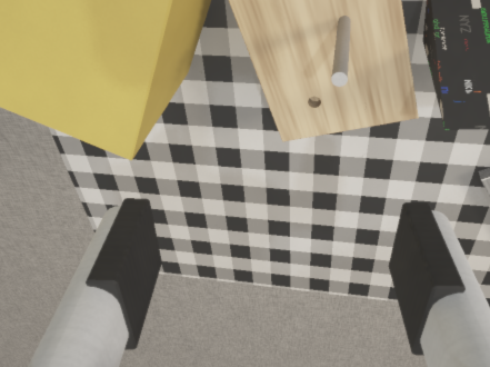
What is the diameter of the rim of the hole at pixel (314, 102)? 0.6cm.
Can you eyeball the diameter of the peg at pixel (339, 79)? 0.5cm.
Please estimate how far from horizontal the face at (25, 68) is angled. 0 deg.
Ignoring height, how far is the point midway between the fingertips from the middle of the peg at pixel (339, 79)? 2.9cm.
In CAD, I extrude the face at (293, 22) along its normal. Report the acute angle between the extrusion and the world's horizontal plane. 90 deg.
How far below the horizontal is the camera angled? 46 deg.
